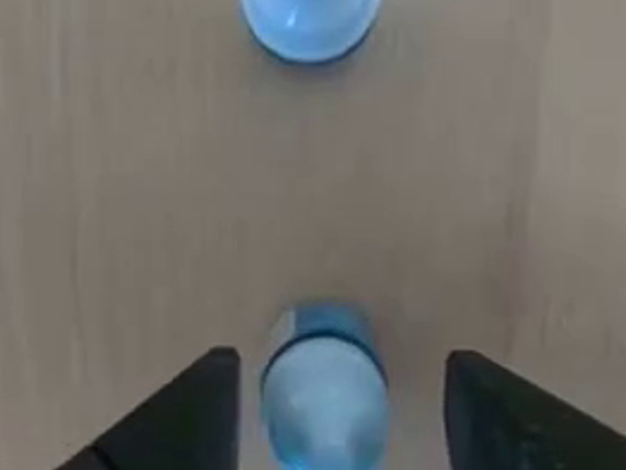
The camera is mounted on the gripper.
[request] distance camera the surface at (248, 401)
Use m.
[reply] 0.135 meters.
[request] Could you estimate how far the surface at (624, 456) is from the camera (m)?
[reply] 0.072 meters.
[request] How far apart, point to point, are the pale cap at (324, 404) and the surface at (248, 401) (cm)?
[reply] 3.8 centimeters.
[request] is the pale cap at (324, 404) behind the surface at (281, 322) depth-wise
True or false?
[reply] False.
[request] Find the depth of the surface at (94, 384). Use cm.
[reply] 13.4 centimeters.
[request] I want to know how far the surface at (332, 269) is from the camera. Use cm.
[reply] 13.3 centimeters.
